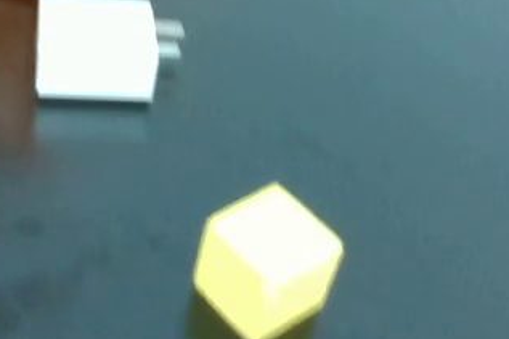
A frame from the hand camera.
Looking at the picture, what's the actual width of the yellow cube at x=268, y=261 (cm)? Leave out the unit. 5.1
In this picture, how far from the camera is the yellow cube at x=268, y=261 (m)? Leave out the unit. 0.342
